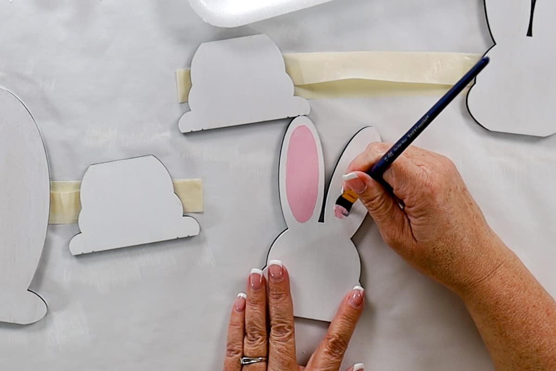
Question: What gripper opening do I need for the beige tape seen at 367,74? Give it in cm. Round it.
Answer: 3 cm

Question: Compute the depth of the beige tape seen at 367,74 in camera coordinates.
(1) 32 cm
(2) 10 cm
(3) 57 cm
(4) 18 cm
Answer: 3

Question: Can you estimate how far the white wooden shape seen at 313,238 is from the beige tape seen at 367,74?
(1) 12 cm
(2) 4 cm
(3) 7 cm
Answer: 1

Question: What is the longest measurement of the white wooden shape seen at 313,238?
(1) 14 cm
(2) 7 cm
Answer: 1

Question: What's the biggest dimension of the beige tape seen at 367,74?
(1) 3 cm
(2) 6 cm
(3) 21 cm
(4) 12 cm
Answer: 3

